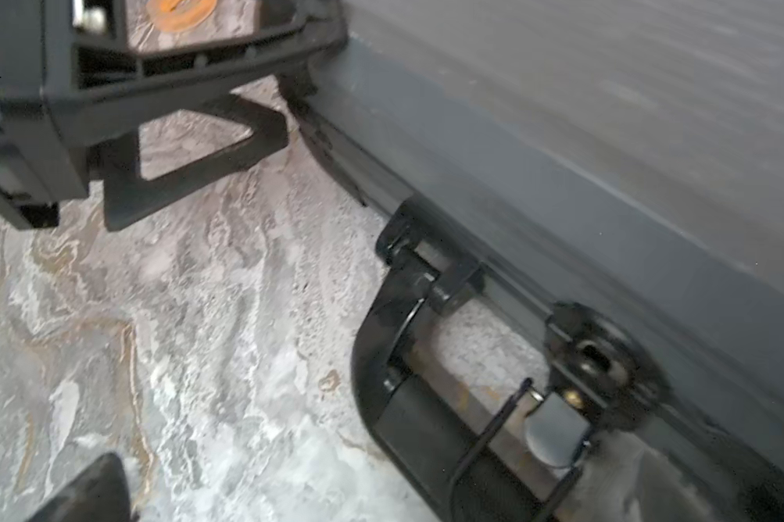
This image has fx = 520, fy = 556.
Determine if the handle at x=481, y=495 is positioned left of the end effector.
No
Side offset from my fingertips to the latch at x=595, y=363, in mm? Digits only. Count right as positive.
+53
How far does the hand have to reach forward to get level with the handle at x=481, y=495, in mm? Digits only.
40
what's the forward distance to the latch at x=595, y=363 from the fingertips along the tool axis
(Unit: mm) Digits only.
40
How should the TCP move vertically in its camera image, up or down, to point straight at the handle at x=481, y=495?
down
